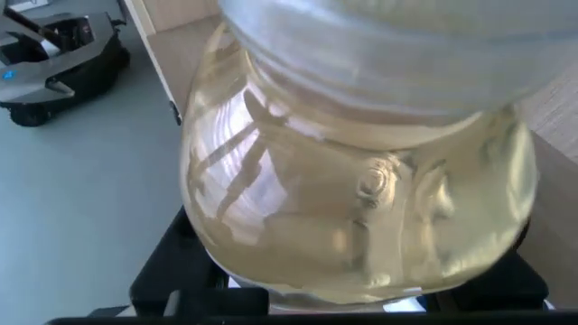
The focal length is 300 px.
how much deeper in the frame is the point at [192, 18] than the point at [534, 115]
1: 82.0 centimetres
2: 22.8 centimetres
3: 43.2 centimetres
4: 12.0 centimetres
2
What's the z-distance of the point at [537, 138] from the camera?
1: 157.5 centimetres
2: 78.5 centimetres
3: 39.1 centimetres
3
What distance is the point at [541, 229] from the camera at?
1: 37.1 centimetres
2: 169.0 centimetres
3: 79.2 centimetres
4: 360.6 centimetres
1
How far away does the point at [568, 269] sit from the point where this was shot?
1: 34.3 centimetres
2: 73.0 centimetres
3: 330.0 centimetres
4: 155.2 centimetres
1
